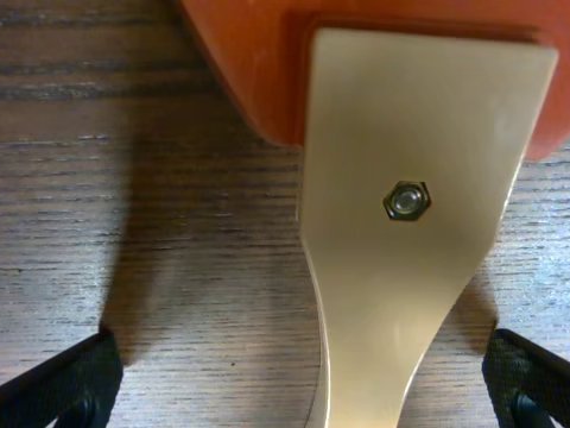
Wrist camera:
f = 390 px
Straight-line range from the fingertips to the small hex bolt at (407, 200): 2.1 inches.
